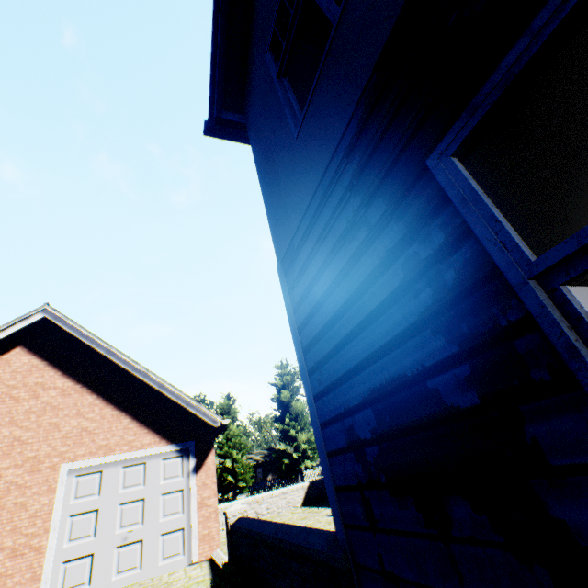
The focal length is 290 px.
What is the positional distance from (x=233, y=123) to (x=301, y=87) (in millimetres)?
1522

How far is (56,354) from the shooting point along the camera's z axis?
9.52 metres

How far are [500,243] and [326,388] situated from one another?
5.69 feet

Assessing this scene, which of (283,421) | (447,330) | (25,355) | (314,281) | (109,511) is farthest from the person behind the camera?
(283,421)

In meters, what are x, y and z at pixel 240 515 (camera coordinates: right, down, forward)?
(-1.05, 4.34, 5.75)

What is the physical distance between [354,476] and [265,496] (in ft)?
42.7

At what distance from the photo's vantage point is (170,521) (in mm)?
8273

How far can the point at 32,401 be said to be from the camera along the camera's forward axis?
28.5 feet

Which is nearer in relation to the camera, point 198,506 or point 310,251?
point 310,251

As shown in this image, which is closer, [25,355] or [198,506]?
[198,506]

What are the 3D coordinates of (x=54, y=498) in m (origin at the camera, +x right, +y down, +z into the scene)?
(-6.29, 5.37, 7.72)

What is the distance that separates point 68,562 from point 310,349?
946 cm

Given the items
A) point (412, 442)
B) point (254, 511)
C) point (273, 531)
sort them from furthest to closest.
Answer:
point (254, 511) → point (273, 531) → point (412, 442)

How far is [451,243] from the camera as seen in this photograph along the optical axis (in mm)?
1403

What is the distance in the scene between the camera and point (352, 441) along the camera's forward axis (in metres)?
2.13

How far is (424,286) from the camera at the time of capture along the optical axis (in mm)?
1547

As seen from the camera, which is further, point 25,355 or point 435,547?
point 25,355

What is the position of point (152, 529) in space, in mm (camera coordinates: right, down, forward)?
(-3867, 6463, 8062)

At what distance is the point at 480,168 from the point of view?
2547 mm

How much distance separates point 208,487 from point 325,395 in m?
8.66

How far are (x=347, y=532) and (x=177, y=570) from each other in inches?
339

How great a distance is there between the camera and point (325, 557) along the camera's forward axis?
232 centimetres

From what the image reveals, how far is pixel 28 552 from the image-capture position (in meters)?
7.07
